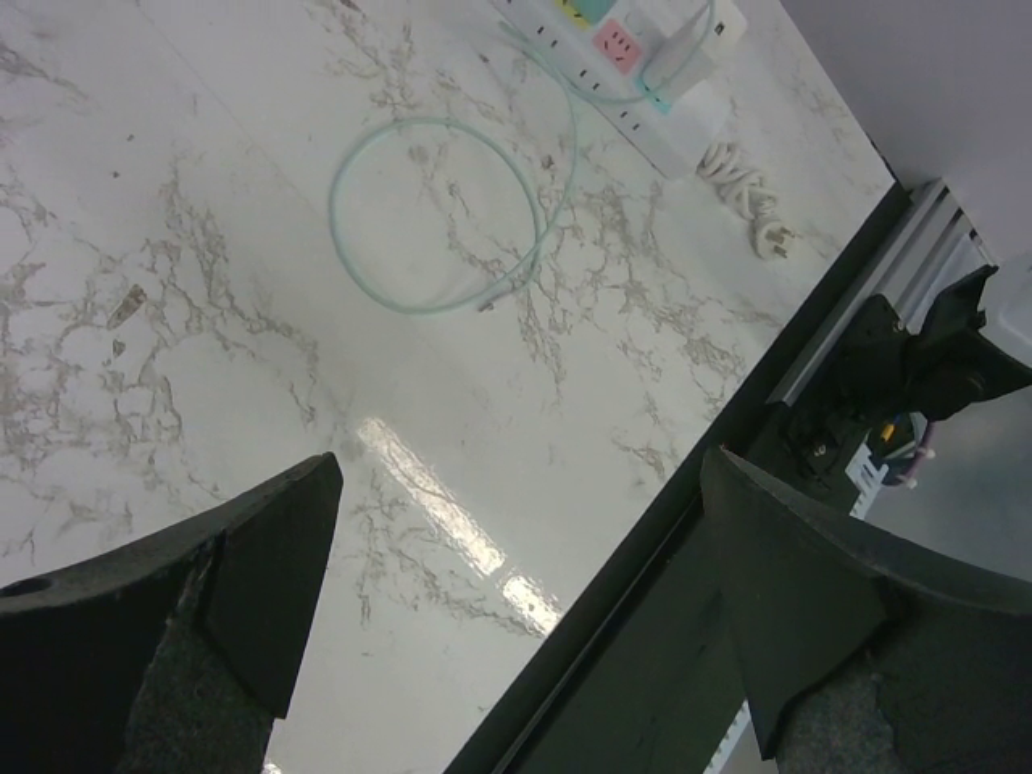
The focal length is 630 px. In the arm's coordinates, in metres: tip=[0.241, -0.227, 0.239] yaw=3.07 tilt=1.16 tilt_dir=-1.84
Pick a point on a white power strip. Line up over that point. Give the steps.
White power strip: pixel (671, 136)
Going straight down, the gripper lands at: (352, 510)
Gap right in the picture ≈ 0.217 m
Gap up in the picture ≈ 0.283 m
Picture right, in the arm's axes = (cos(yaw), sin(yaw)) = (cos(3.07), sin(3.07)) = (-0.997, 0.072)
Picture up, in the arm's axes = (-sin(yaw), cos(yaw)) = (-0.072, -0.997)
Move = gap right × picture right + gap up × picture up = 0.217 × (-0.997, 0.072) + 0.283 × (-0.072, -0.997) = (-0.237, -0.267) m
Goal = tip + move = (0.241, -0.227) + (-0.237, -0.267) = (0.004, -0.494) m
Distance to move = √((-0.237)² + (-0.267)²) = 0.357 m
Already lined up (within 0.02 m)? 0.357 ≥ 0.02, so no
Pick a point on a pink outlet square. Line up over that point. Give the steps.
Pink outlet square: pixel (615, 41)
Going straight down, the gripper lands at: (352, 510)
Gap right in the picture ≈ 0.161 m
Gap up in the picture ≈ 0.338 m
Picture right, in the arm's axes = (cos(yaw), sin(yaw)) = (cos(3.07), sin(3.07)) = (-0.997, 0.072)
Picture up, in the arm's axes = (-sin(yaw), cos(yaw)) = (-0.072, -0.997)
Move = gap right × picture right + gap up × picture up = 0.161 × (-0.997, 0.072) + 0.338 × (-0.072, -0.997) = (-0.185, -0.325) m
Goal = tip + move = (0.241, -0.227) + (-0.185, -0.325) = (0.056, -0.552) m
Distance to move = √((-0.185)² + (-0.325)²) = 0.374 m
Already lined up (within 0.02 m)? 0.374 ≥ 0.02, so no
